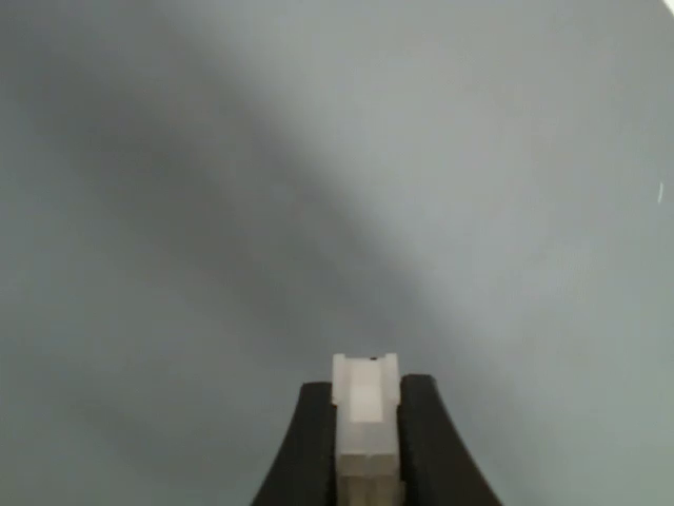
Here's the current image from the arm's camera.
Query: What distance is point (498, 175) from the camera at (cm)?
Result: 21.3 centimeters
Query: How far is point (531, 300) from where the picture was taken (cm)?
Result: 22.7 centimeters
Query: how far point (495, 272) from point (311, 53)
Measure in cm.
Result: 9.6 centimeters
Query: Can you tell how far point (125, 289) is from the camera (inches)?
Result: 8.7 inches
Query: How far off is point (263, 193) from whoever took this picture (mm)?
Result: 212 millimeters
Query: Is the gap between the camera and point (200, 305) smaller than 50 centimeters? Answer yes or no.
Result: yes
